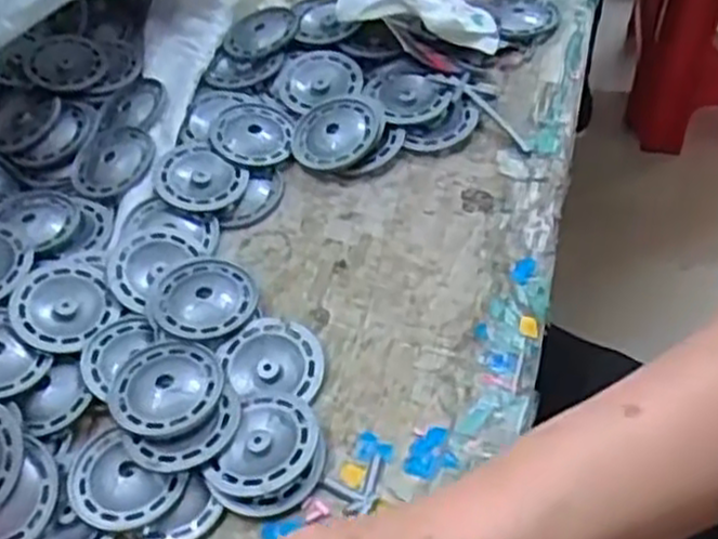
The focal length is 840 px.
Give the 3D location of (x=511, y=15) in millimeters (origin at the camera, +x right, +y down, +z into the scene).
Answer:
(107, -178, 584)

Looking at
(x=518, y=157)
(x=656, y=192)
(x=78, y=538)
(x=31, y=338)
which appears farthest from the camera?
(x=656, y=192)

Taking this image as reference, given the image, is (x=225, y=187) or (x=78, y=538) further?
(x=225, y=187)

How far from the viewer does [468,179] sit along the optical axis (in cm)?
51.0

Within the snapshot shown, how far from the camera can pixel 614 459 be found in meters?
0.277

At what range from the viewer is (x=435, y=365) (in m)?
0.432

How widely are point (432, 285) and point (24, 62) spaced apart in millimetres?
345

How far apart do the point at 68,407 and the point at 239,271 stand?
0.117 m

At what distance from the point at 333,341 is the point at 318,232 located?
8.1 centimetres

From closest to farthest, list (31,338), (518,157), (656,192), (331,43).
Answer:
(31,338), (518,157), (331,43), (656,192)

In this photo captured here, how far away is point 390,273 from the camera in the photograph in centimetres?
47.6

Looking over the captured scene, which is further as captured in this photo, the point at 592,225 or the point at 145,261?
the point at 592,225

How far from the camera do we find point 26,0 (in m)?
0.543

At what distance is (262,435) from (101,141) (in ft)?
0.827

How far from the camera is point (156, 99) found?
56.7 centimetres

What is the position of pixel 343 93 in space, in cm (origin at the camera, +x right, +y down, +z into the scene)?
(-1.0, -11.8, 55.6)

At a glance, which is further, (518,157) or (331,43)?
(331,43)

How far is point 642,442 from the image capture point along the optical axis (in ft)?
0.922

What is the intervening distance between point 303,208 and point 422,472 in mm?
190

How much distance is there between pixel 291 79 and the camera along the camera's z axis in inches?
22.63

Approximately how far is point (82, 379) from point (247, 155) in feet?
0.582

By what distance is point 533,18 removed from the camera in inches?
23.10

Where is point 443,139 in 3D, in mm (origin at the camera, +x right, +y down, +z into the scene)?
(53, -82, 526)
